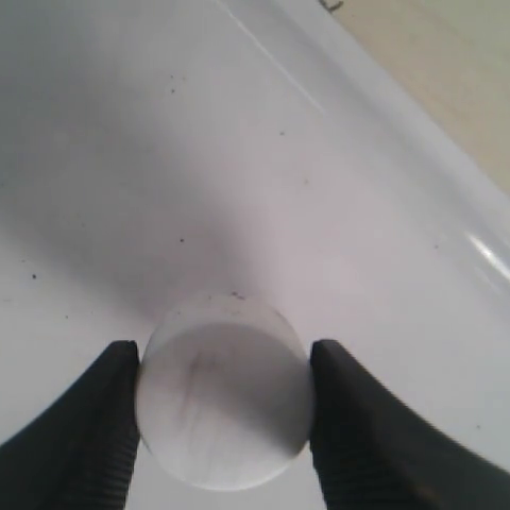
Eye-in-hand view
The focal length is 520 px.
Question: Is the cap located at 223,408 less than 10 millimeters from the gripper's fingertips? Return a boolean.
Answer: false

